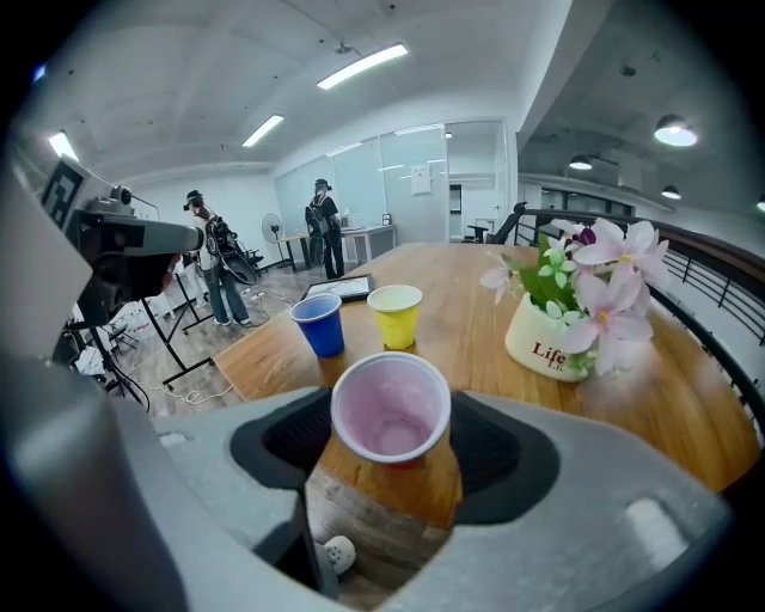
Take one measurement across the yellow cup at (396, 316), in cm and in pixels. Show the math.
Real span ≈ 5.8 cm
Endpoints: (373, 313), (417, 320)
Span in the image = sqrt((417 - 373)^2 + (320 - 313)^2) = 45 px
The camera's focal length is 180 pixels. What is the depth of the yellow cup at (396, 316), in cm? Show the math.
Depth = focal length * real span / span in the image = 180 * 5.8 / 45 = 23.2 cm
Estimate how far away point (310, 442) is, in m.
0.068
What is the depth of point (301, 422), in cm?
6.6
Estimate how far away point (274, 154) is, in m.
3.496
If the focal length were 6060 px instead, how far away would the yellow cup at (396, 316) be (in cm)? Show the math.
Depth = focal length * real span / span in the image = 6060 * 5.8 / 45 = 781.1 cm
